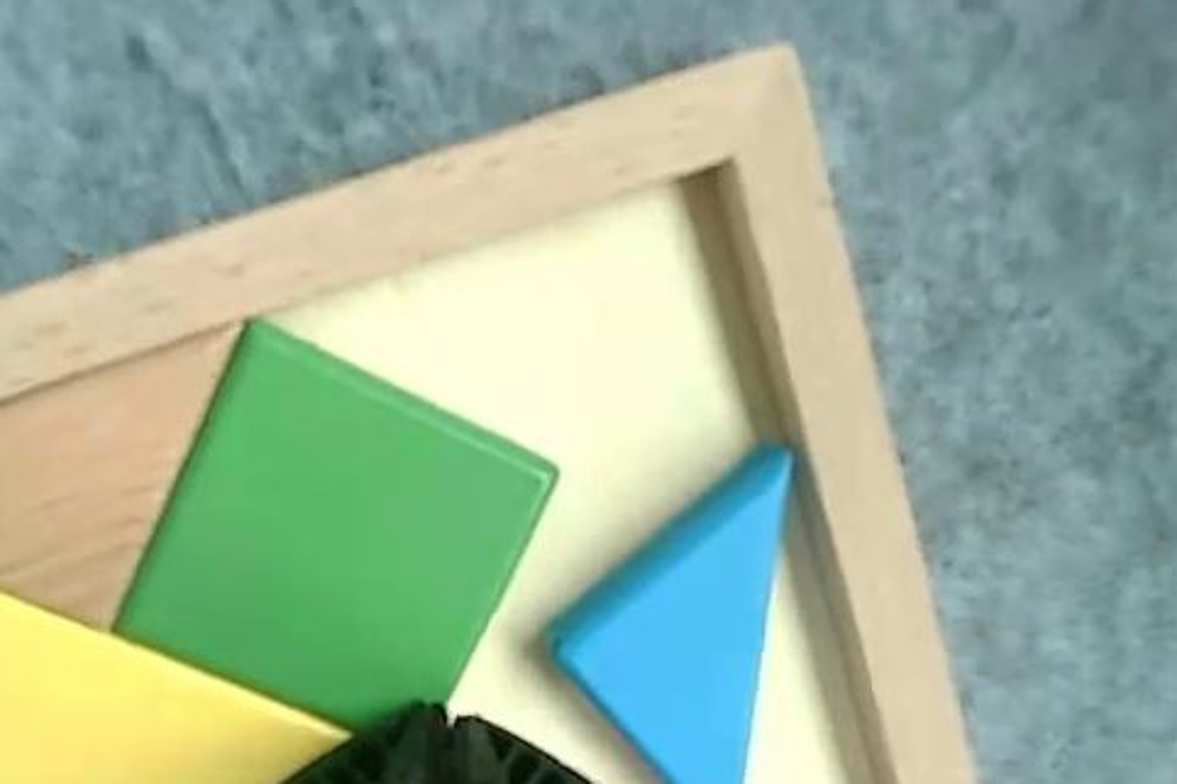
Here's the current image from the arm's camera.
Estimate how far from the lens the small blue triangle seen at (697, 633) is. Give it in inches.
4.8 in.

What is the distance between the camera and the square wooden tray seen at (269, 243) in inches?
4.2 in.

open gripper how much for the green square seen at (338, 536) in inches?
1.4 in.

